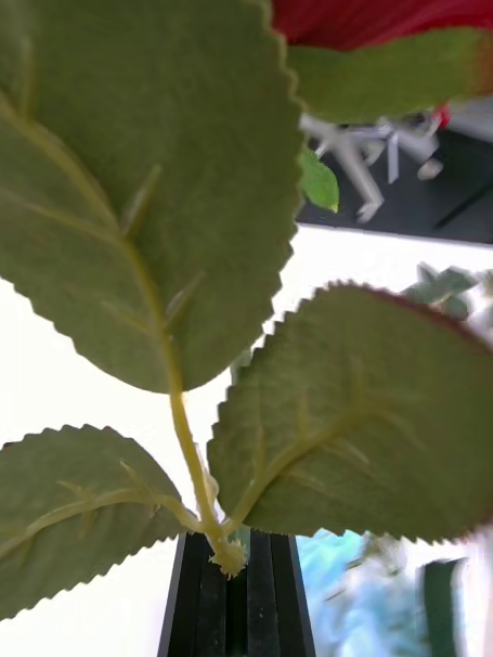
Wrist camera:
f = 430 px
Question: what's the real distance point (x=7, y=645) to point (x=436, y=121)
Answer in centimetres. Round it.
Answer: About 162 centimetres

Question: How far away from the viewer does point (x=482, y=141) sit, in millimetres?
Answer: About 2694 millimetres

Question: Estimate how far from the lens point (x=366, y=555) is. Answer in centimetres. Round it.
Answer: About 34 centimetres

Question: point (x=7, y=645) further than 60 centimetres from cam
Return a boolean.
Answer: False

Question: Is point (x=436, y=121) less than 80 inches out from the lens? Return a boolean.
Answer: True

